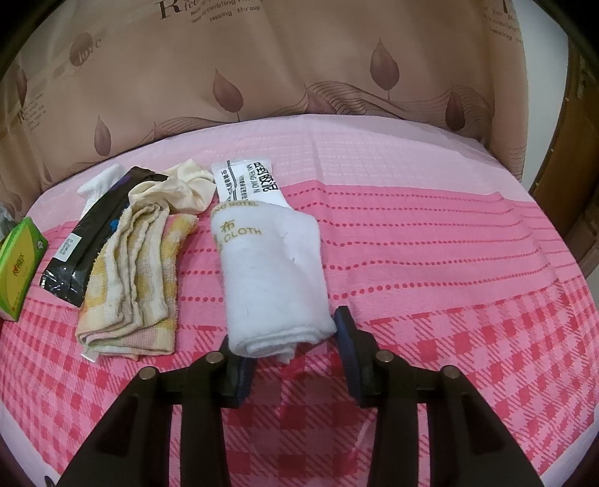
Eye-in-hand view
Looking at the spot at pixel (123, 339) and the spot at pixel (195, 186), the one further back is the spot at pixel (195, 186).
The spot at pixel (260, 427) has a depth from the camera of 8.8 cm.
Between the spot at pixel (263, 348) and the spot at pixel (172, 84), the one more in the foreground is the spot at pixel (263, 348).
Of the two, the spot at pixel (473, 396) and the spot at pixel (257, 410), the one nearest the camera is the spot at pixel (473, 396).
